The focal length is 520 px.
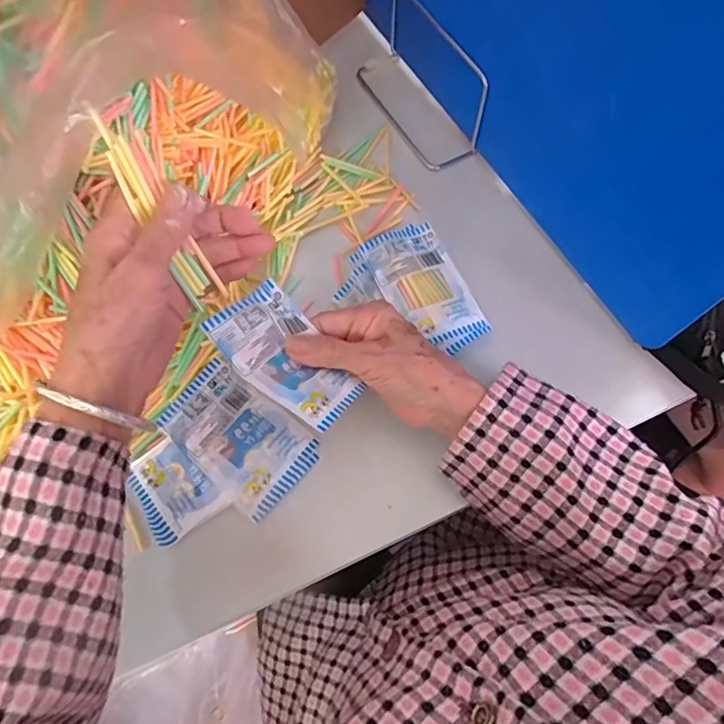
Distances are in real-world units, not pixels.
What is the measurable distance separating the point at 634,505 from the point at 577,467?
0.132 feet

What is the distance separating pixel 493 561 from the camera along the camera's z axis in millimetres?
424

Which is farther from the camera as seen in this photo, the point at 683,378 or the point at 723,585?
the point at 683,378

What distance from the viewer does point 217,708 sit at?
0.910 meters

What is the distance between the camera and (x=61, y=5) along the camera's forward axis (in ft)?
1.355

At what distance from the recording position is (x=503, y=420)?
32.7 cm

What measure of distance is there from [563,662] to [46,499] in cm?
25.5

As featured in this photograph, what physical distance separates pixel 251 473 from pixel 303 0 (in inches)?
17.77

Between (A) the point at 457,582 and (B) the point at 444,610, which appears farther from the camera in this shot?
(A) the point at 457,582

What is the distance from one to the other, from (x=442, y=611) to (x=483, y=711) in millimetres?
106

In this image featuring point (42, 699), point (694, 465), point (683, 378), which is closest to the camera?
point (42, 699)

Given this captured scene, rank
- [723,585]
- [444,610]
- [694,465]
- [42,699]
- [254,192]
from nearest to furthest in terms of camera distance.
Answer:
[42,699] < [723,585] < [444,610] < [254,192] < [694,465]

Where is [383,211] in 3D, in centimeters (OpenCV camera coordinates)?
(2.0, -13.5, 46.1)

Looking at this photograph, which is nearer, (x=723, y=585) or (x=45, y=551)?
(x=45, y=551)

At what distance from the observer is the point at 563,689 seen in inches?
9.16

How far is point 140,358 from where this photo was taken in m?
0.280

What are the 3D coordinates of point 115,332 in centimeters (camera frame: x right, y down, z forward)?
(-12.3, -1.5, 26.5)

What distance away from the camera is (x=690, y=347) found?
0.365 m

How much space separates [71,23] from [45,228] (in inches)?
8.75

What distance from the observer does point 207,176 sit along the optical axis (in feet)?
1.496

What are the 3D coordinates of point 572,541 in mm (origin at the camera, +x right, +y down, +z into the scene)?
(133, 113, 323)

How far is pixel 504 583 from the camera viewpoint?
1.250 ft

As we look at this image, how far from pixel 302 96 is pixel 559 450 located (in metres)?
0.354
